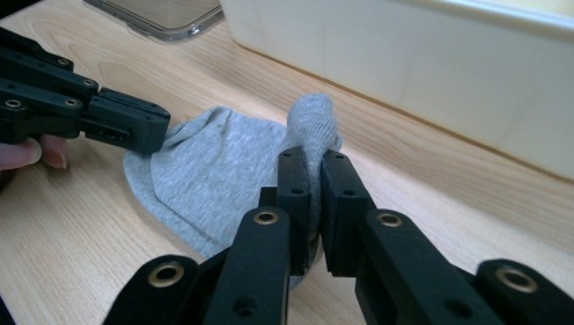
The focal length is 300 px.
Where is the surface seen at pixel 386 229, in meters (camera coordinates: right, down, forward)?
(0.022, 0.015, 0.065)

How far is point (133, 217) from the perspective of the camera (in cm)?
16.8

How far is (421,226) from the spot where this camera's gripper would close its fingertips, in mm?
73

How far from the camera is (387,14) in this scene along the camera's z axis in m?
0.146

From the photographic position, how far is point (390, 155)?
6.89 inches

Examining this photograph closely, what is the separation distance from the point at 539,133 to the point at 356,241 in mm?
129

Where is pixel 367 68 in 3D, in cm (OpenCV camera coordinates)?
(5.0, -5.8, 18.0)

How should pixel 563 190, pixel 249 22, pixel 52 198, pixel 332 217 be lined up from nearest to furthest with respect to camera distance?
pixel 332 217
pixel 563 190
pixel 52 198
pixel 249 22

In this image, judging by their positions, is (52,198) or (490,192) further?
(52,198)

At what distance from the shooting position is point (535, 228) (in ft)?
0.464

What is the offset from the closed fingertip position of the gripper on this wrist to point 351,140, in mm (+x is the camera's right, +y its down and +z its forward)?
(32, -20, 72)

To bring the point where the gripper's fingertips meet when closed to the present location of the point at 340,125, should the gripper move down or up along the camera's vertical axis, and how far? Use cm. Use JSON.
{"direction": "up", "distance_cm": 3.1}

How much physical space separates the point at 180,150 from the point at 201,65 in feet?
0.325

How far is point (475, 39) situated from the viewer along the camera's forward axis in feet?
0.421

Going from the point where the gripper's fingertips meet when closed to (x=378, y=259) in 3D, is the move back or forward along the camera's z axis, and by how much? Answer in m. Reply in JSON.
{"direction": "back", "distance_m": 0.051}

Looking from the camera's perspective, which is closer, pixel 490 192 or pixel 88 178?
pixel 490 192

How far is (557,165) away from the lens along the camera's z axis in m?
0.148

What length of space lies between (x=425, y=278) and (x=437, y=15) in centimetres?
12.5

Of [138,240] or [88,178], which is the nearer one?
[138,240]

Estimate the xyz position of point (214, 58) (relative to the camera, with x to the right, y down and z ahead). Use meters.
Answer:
(-0.061, -0.088, 0.251)

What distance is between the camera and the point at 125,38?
28.7 centimetres

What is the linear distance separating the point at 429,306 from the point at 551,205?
0.495ft

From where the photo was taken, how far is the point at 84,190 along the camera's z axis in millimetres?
183

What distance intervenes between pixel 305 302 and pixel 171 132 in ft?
0.434

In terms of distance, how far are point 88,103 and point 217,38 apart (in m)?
0.145

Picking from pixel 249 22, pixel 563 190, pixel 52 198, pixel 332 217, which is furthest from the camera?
pixel 249 22

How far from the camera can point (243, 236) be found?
6.2 cm
